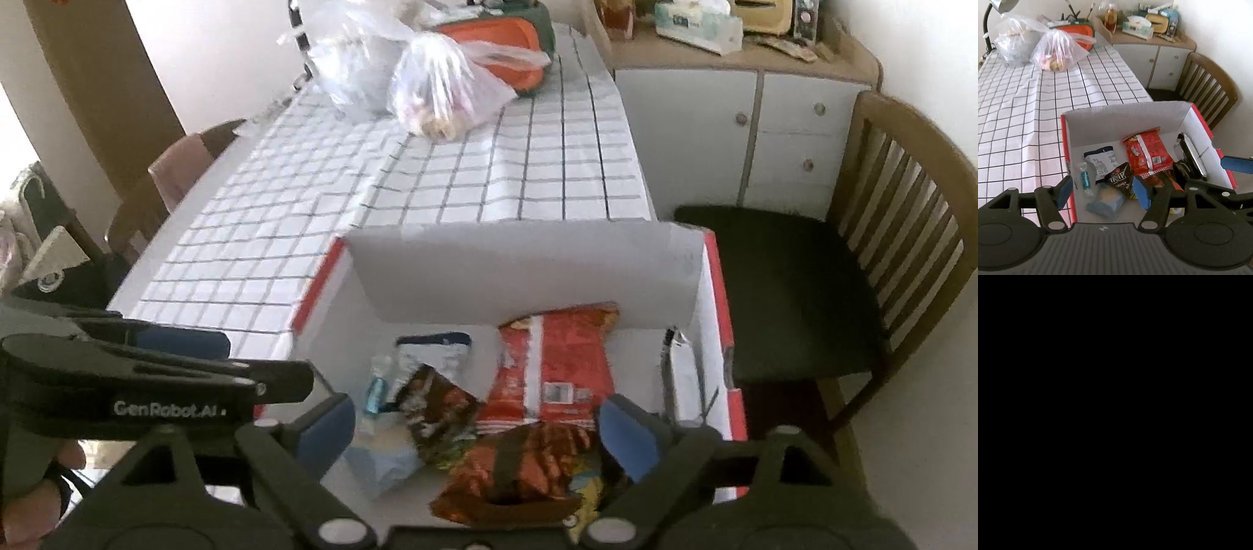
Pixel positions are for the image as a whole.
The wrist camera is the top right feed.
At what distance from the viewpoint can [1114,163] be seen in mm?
309

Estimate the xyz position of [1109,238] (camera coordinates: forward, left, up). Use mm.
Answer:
(52, 1, -38)

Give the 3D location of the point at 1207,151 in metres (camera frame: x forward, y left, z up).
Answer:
(0.284, -0.190, -0.027)

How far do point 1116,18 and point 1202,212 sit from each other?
89.9 centimetres

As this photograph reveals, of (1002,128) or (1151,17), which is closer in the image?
(1002,128)

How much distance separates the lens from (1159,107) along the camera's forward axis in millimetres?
307

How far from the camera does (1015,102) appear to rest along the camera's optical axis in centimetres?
39.9

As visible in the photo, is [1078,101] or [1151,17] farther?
[1151,17]

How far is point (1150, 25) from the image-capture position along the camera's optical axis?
2.271 ft

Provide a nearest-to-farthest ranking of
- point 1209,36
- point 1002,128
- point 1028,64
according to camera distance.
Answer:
point 1002,128
point 1028,64
point 1209,36

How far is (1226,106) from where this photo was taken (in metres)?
0.676

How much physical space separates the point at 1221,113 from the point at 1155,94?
0.442 m

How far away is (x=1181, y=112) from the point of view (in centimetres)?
33.3

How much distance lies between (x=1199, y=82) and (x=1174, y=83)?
7.99 inches

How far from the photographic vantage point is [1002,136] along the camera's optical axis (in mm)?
328

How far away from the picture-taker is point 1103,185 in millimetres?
286

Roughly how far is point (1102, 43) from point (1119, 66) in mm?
231

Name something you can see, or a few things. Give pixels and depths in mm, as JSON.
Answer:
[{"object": "box", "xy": [1198, 141], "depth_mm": 310}, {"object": "chair", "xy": [1208, 84], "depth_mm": 809}, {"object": "red bag", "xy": [1150, 152], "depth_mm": 318}, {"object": "blue packet", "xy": [1107, 201], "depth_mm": 253}, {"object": "dark packet", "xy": [1119, 177], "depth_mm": 262}, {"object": "white packet", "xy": [1102, 161], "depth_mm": 309}]
